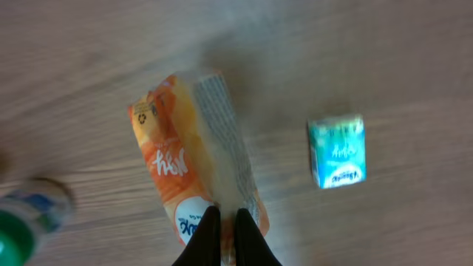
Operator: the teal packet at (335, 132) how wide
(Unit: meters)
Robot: About 0.054 m
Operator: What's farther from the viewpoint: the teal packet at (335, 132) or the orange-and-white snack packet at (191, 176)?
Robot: The teal packet
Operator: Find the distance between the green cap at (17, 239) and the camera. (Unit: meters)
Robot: About 0.218 m
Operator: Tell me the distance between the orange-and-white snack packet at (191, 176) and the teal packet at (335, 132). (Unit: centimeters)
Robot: About 19.7 cm
